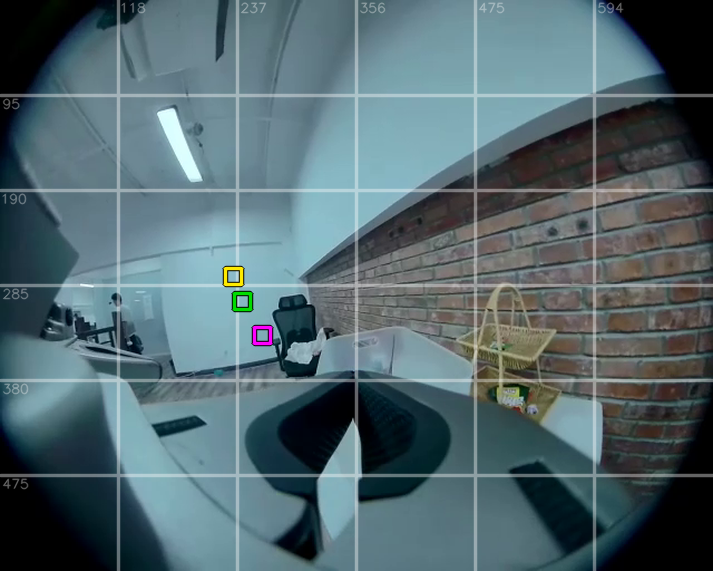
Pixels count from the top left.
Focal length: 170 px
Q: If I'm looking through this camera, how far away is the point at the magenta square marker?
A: 8.0 feet.
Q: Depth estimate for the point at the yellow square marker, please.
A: 7.6 feet.
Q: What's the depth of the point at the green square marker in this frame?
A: 7.7 feet.
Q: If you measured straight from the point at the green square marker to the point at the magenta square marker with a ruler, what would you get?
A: 2.0 feet.
